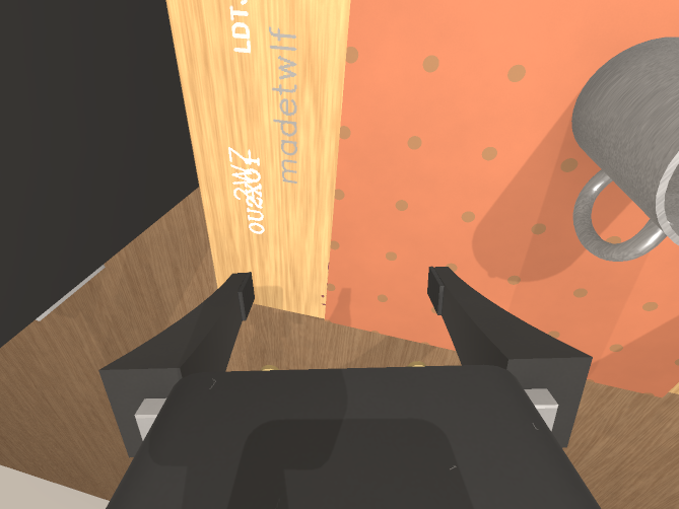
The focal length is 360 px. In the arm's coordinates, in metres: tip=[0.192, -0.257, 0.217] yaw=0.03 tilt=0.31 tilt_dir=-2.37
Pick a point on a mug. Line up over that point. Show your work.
Mug: pixel (642, 144)
Going straight down, the gripper lands at: (381, 154)
Gap right in the picture ≈ 0.126 m
Gap up in the picture ≈ 0.045 m
Picture right, in the arm's axes = (cos(yaw), sin(yaw)) = (cos(0.03), sin(0.03)) = (1.000, 0.030)
Picture up, in the arm's axes = (-sin(yaw), cos(yaw)) = (-0.030, 1.000)
Move = gap right · picture right + gap up · picture up = 0.126 · (1.000, 0.030) + 0.045 · (-0.030, 1.000) = (0.125, 0.049) m
Target = tip + move = (0.192, -0.257) + (0.125, 0.049) = (0.317, -0.208) m
Distance to move = √(0.125² + 0.049²) = 0.134 m
Lined up already (within 0.02 m)? 0.134 ≥ 0.02, so no
